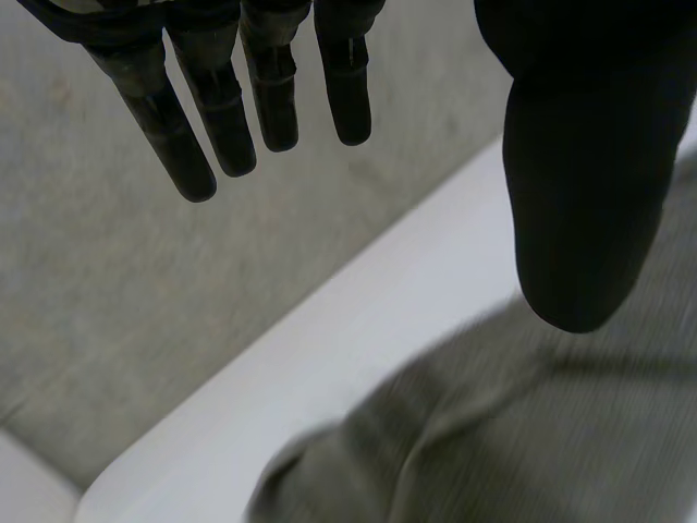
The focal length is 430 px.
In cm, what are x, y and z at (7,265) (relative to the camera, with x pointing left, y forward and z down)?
(42.2, 52.2, 0.0)

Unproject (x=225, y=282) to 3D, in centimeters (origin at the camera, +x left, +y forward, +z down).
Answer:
(17.9, 62.0, 2.5)

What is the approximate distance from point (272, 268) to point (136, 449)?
1.012ft

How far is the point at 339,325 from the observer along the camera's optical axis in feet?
1.674

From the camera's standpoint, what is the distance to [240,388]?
21.31 inches

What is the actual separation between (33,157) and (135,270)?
180 mm

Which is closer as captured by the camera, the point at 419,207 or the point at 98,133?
the point at 98,133

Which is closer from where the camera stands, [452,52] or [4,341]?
[4,341]

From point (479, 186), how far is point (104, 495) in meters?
0.635

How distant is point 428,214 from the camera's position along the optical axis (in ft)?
2.119

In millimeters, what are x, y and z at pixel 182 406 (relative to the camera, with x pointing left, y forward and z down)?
(236, 600, 200)

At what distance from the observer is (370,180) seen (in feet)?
2.254

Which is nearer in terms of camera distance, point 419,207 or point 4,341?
point 4,341

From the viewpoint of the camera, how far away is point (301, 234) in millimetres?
654

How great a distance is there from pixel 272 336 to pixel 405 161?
13.87 inches

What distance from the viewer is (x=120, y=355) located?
0.578 metres

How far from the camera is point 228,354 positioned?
0.631 m

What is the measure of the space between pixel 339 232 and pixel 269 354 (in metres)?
0.221

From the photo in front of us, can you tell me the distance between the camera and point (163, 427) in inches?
22.90

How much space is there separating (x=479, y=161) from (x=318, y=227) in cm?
29.5

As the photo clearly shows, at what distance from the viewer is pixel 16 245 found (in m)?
0.524
